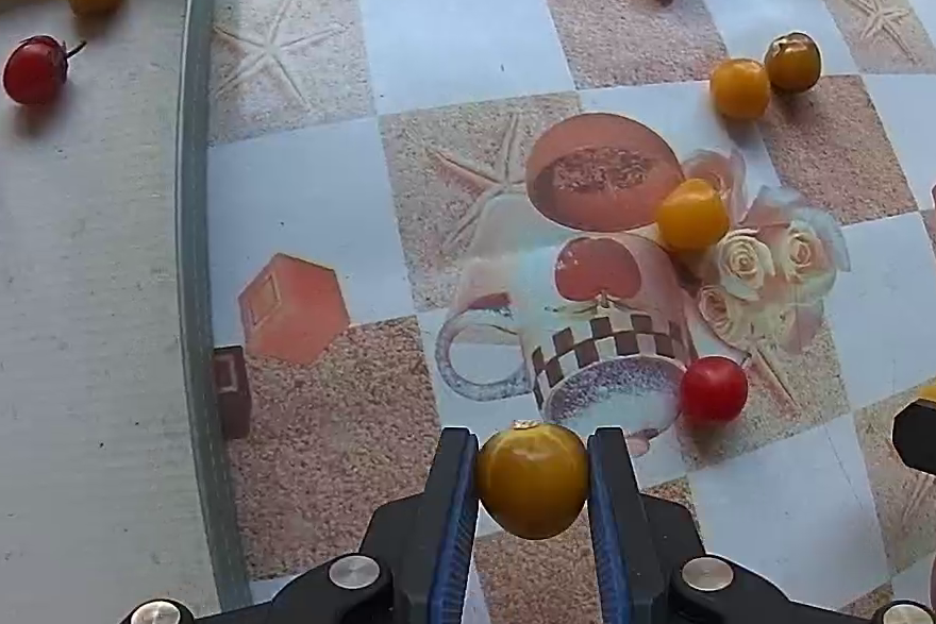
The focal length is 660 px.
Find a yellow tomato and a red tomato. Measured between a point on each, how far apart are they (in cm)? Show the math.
Yellow tomato: at (529, 471), depth ≈ 11.2 cm
Red tomato: at (713, 385), depth ≈ 17.6 cm
Offset across the image ≈ 5.1 cm
Depth offset = 17.6 - 11.2 = 6.4 cm
Distance = √(offset across the image² + depth offset²) = √(5.1² + 6.4²) = 8.2 cm
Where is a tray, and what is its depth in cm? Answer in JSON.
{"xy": [21, 418], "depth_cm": 14.2}
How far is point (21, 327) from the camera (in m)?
0.15
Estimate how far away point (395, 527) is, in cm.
9.1
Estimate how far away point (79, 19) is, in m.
0.18
